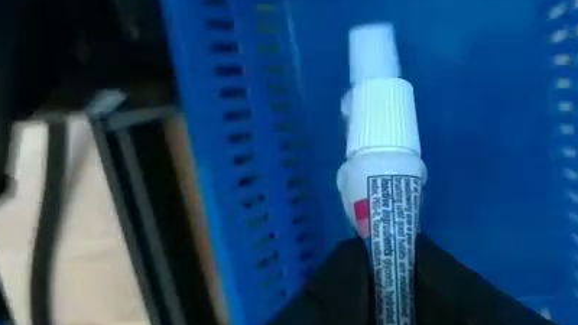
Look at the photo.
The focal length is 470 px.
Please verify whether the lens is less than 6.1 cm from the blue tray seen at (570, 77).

nope

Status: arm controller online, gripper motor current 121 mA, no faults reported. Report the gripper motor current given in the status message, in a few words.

121 mA

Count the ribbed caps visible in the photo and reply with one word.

Two

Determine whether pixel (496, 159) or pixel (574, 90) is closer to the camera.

Pixel (574, 90).

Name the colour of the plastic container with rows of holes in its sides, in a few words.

Bright blue

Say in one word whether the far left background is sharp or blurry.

Blurry

